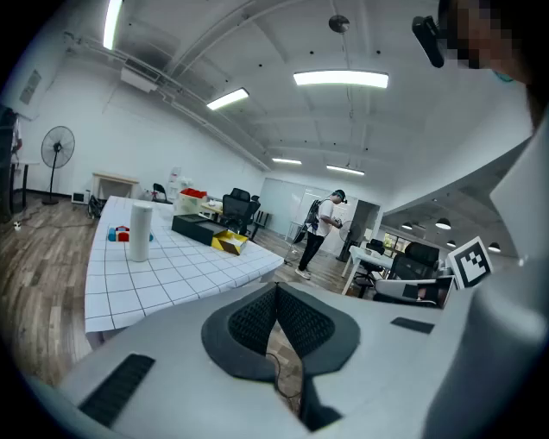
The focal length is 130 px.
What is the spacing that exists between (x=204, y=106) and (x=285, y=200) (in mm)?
4539

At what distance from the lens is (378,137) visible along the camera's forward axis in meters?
2.71

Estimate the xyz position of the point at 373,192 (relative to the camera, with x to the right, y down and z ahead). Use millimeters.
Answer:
(3758, -1019, 4205)

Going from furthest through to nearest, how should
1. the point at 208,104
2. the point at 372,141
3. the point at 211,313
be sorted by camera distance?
the point at 372,141 → the point at 208,104 → the point at 211,313

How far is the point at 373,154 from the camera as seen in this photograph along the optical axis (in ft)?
11.29

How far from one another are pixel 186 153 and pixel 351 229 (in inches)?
242.21

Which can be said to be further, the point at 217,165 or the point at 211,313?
the point at 217,165

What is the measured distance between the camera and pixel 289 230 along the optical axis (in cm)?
497.3

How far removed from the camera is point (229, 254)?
0.58 metres

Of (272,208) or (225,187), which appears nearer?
(225,187)

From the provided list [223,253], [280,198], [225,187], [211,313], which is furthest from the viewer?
[280,198]

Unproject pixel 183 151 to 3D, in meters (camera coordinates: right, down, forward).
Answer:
(-2.640, -1.977, 3.072)

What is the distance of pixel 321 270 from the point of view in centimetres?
280.2

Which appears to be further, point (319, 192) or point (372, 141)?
point (319, 192)

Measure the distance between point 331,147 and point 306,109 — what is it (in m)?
1.75

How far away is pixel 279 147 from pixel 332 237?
13.709ft

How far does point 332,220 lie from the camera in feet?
6.69

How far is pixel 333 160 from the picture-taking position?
4.80 metres

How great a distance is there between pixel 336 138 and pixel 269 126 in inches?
90.63

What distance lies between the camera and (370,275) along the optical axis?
2970 millimetres

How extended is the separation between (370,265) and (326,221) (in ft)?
7.16

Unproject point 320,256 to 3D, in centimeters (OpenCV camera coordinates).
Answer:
(151.5, 122.4, 405.7)

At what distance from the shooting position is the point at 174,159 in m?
2.94
